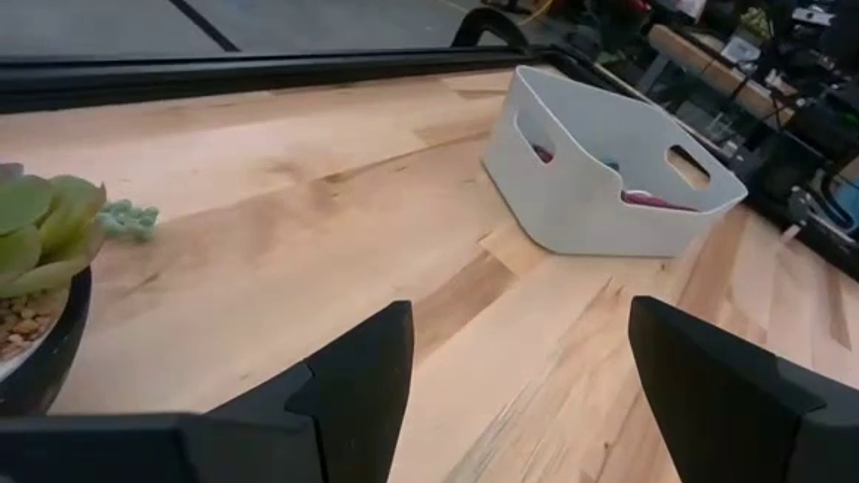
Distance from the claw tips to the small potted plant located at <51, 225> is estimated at 13.5 centimetres.
